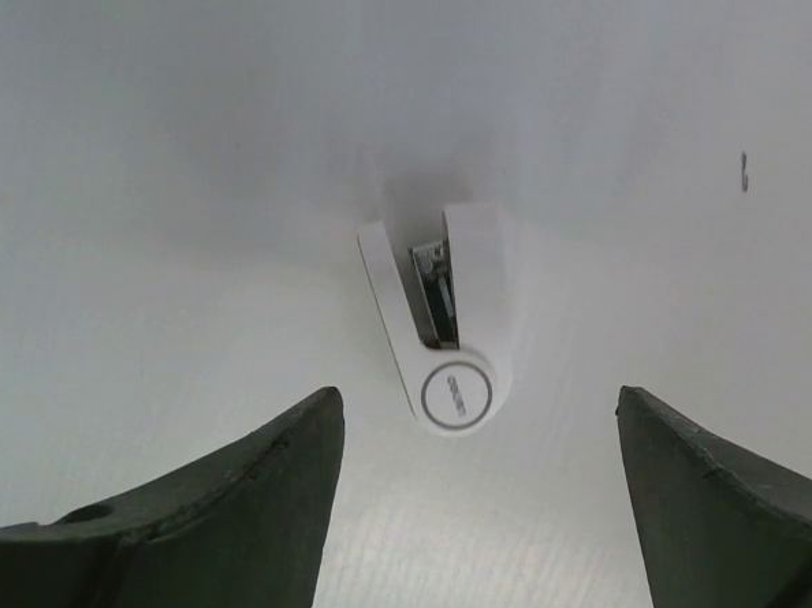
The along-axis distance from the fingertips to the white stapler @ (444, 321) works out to 3.6 cm.
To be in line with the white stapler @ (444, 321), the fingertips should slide 1.1 cm left.
